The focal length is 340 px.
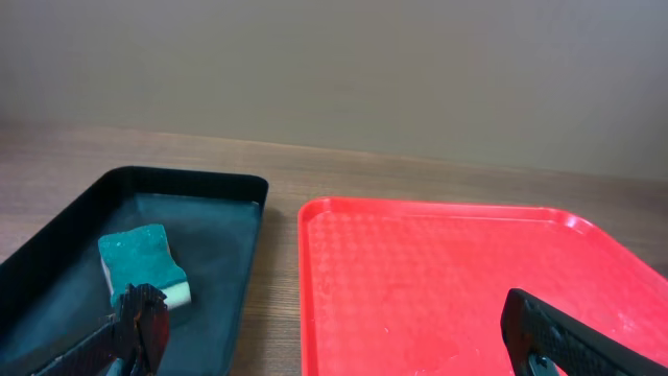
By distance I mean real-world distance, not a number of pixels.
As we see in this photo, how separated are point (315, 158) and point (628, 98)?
564 millimetres

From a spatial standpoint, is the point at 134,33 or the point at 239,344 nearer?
the point at 239,344

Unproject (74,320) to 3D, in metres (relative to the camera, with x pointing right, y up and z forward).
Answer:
(-0.204, -0.103, 0.262)

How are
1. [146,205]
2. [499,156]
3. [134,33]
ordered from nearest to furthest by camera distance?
[146,205] → [134,33] → [499,156]

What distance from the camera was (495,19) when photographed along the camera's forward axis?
1.719ft

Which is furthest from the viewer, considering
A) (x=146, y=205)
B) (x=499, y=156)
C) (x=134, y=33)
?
(x=499, y=156)

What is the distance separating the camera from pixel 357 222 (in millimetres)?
420

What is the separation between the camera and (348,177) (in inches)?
20.81

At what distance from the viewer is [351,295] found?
1.054 feet

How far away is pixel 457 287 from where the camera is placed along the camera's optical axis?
0.34 meters

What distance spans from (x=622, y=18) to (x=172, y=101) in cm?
74.2

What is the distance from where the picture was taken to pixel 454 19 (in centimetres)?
52.3

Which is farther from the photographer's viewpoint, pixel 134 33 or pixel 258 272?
pixel 134 33

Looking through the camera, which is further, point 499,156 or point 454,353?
point 499,156

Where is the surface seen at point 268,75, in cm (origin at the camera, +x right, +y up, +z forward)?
(-11.1, 18.7, 56.0)

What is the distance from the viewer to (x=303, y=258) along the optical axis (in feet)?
1.14

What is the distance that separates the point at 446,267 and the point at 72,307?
34.8cm

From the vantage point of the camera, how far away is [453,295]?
33.6cm

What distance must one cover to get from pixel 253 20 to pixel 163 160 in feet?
0.83

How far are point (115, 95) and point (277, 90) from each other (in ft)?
0.91

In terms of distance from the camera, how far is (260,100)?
22.86 inches

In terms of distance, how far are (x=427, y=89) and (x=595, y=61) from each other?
0.924 ft

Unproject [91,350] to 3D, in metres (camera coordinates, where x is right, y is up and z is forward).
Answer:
(-0.049, -0.032, 0.067)
